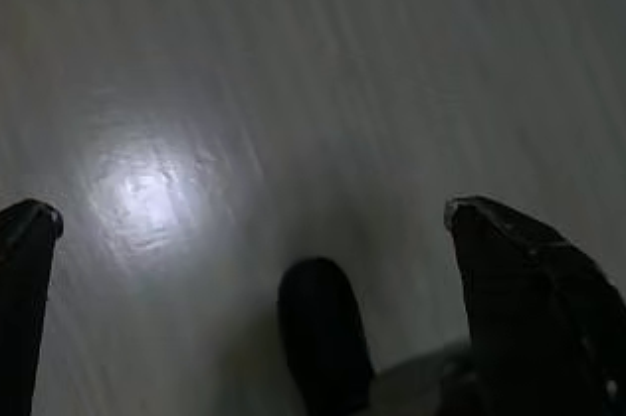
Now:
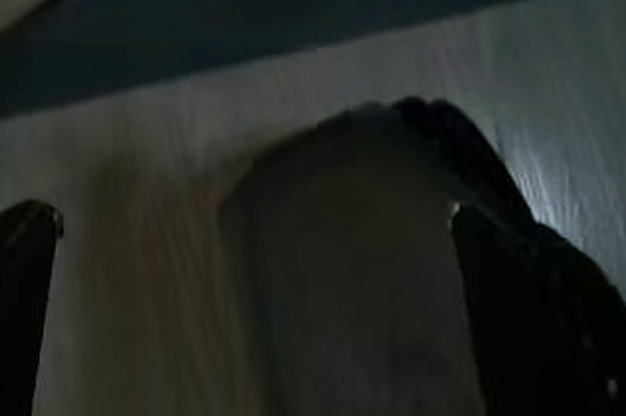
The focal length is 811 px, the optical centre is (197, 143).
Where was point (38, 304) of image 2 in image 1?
on the gripper
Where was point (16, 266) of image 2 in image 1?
on the gripper
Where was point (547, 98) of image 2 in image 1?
out of view
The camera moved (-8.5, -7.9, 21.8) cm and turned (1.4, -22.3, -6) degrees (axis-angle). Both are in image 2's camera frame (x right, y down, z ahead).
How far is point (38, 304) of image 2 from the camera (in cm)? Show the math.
Same point in image 1: it moves with the camera, so can't triangulate
Depth by eye ≈ 10.2 cm
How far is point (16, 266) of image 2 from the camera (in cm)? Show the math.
Same point in image 1: it moves with the camera, so can't triangulate
Depth by eye ≈ 9.3 cm
